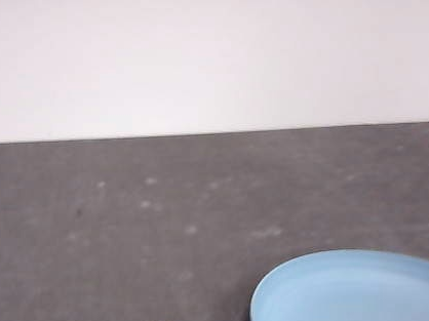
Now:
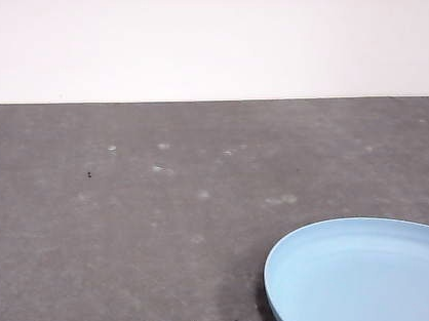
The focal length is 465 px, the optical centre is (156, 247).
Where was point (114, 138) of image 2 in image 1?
[103, 175]
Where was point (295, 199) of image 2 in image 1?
[279, 231]
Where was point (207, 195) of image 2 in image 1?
[195, 230]
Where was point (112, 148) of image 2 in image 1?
[101, 184]
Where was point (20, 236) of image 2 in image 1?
[12, 278]
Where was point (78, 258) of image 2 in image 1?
[70, 299]
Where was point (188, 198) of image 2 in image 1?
[176, 233]
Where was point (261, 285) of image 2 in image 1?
[248, 320]
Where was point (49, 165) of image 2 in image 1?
[40, 204]
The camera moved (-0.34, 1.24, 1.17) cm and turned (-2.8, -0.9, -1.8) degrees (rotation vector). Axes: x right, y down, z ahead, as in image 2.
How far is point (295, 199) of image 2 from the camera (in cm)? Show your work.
Same point in image 1: (279, 231)
Lens distortion: small
With the camera's turn undone = (279, 231) rotated by (2.8, 0.9, 1.8) degrees = (288, 212)
Shift in y = 212 − 199 = 13 px
Pixels from centre = 212 − 247 = -35 px
Depth = (focal length × move down − pixels from centre × move ahead) / shift = (465 × 1.24 − (-35) × 1.17) / 13 = (576.6 − (-40.95)) / 13 = 617.55 / 13 = 47.5 cm
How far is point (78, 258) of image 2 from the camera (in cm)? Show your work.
Same point in image 1: (70, 299)
Lens distortion: small
With the camera's turn undone = (70, 299) rotated by (2.8, 0.9, 1.8) degrees = (77, 273)
Shift in y = 273 − 258 = 15 px
Pixels from centre = 273 − 247 = 26 px
Depth = (focal length × move down − pixels from centre × move ahead) / shift = (465 × 1.24 − 26 × 1.17) / 15 = (576.6 − 30.42) / 15 = 546.18 / 15 = 36.4 cm
